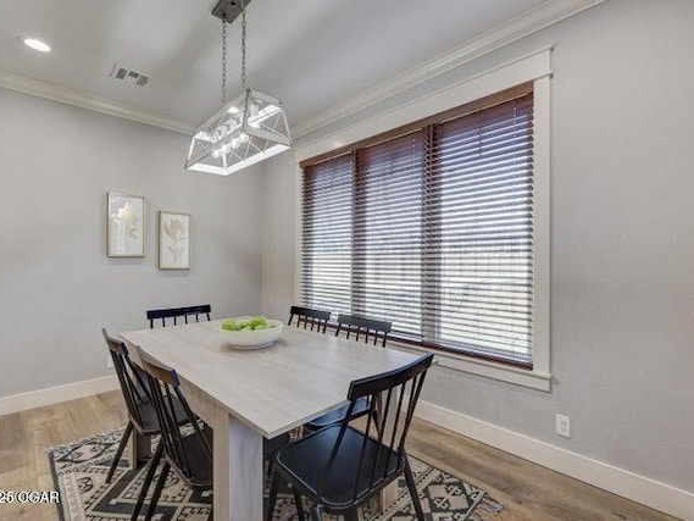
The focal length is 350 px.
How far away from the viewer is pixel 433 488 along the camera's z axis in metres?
1.87

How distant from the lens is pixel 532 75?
208cm

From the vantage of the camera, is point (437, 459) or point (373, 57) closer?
point (437, 459)

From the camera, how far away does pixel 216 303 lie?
158 inches

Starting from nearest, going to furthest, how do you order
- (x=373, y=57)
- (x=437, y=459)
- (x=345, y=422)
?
(x=345, y=422) → (x=437, y=459) → (x=373, y=57)

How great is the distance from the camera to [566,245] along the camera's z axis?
6.43 feet

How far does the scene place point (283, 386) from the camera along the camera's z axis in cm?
140

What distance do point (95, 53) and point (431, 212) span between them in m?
2.67

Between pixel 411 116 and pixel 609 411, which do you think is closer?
pixel 609 411

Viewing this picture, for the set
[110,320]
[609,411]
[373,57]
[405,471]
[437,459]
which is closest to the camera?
[405,471]

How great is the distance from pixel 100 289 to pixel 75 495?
6.35 feet

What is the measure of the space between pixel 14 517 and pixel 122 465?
47 cm

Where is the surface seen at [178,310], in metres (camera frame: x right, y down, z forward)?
(-1.32, 0.39, 2.78)

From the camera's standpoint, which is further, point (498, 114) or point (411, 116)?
point (411, 116)

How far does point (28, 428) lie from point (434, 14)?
3949 millimetres

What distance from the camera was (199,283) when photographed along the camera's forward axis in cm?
388

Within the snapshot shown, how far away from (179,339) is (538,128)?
252 cm

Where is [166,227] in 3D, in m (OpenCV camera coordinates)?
(-1.85, -0.34, 3.63)

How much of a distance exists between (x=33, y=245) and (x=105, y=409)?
1.48 m

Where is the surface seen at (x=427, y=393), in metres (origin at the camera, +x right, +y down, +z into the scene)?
(0.62, 1.02, 2.65)

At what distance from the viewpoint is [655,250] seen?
1.67 m

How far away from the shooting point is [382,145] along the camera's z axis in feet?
9.98

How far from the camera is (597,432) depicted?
72.5 inches
